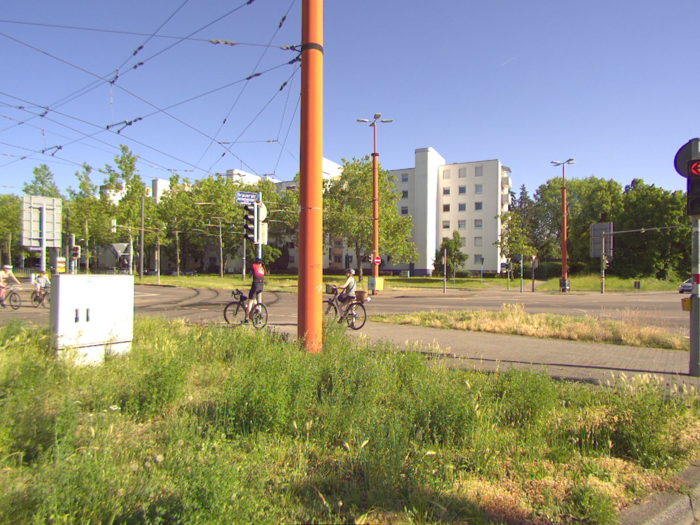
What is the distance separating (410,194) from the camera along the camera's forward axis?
76604 millimetres

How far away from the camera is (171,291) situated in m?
29.5

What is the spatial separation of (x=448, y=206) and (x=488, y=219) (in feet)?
22.8

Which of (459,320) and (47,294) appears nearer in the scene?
(47,294)

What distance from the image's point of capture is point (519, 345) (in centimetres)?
883

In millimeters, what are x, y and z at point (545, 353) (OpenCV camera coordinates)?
(3620, 1620, 8128)

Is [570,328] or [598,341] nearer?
[598,341]

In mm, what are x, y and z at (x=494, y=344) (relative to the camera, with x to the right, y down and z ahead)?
(2947, 1617, 8912)

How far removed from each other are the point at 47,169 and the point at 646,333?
64320mm

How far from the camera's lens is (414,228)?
71.8 meters

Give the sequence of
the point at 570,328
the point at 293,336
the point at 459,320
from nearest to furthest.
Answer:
the point at 293,336 → the point at 570,328 → the point at 459,320

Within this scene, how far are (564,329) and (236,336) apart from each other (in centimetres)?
790

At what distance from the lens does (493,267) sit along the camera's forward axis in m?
70.4

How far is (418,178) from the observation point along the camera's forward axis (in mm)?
71598

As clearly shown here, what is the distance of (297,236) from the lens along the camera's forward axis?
7606 millimetres

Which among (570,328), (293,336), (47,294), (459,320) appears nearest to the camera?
(47,294)

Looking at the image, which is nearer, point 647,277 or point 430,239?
point 647,277

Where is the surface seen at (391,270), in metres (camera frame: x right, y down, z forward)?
(7.05, 1.34, 73.69)

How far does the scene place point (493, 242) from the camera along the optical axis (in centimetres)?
7037

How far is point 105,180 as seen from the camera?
4268 cm

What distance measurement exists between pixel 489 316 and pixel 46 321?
1097cm

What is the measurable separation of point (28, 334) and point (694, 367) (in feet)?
33.7

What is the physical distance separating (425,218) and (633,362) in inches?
2549
